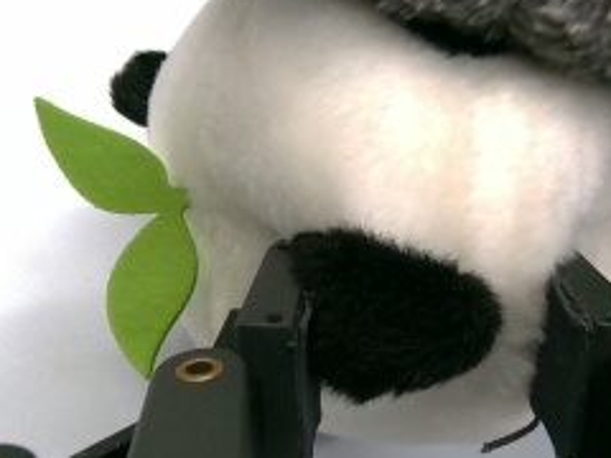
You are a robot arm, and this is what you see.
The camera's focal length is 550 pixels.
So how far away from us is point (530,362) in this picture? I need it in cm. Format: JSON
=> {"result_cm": 8}
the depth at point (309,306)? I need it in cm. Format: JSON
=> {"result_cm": 8}
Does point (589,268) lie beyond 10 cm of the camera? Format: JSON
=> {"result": false}
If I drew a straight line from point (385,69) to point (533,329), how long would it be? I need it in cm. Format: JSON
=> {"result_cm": 5}
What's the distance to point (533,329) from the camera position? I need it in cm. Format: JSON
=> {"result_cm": 8}
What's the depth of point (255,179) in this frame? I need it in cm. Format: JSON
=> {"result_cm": 9}
